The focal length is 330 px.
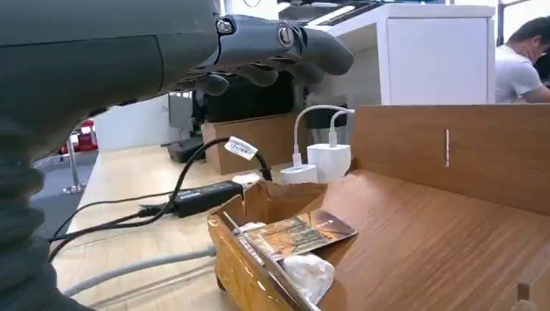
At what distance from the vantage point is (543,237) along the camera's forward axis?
167 mm

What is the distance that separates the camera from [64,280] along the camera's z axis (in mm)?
322

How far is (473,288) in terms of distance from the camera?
153mm

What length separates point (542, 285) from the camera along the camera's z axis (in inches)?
4.11

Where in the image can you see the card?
[302, 233]

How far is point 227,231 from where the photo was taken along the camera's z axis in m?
0.221
